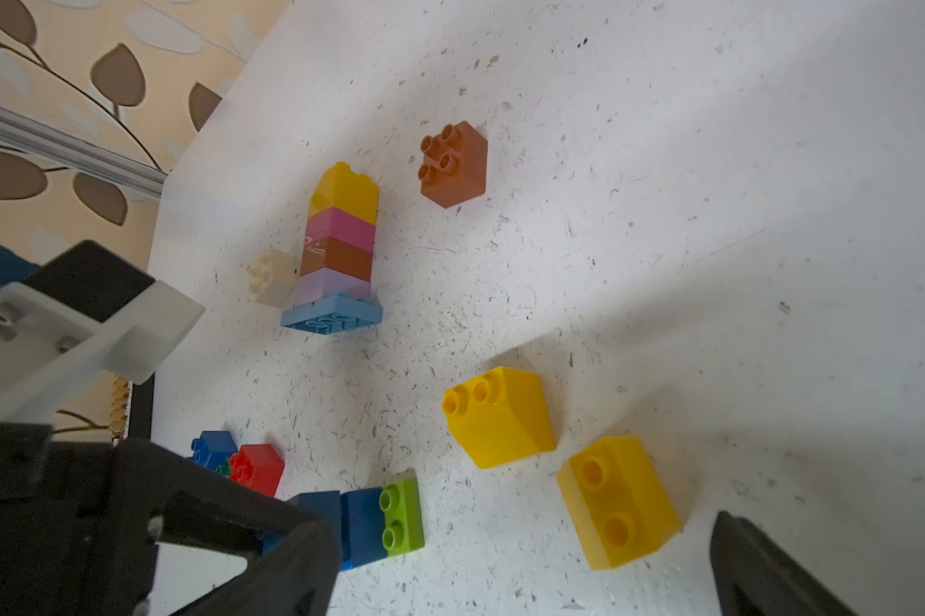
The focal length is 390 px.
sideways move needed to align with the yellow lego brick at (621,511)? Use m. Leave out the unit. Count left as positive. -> -0.031
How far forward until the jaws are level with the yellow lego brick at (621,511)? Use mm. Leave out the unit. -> 21
